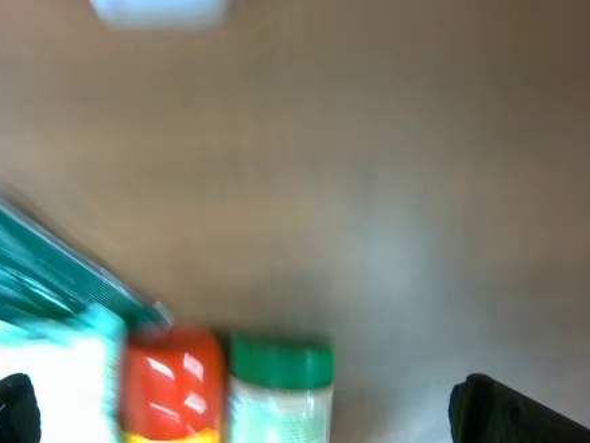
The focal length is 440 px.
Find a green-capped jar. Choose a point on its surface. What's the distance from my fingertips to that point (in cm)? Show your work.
Where the fingertips would meet: at (245, 398), depth ≈ 9.5 cm
Green-capped jar: at (280, 399), depth ≈ 25.2 cm
Forward = object depth - fingertip depth = 25.2 - 9.5 = 15.7 cm
Right of the fingertips ≈ 1.9 cm
Down from the fingertips ≈ 5.6 cm
Distance = √(forward² + right² + down²) = √(15.7² + 1.9² + 5.6²) = 16.8 cm
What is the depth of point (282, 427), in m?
0.252
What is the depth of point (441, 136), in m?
0.353
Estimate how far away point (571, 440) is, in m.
0.065
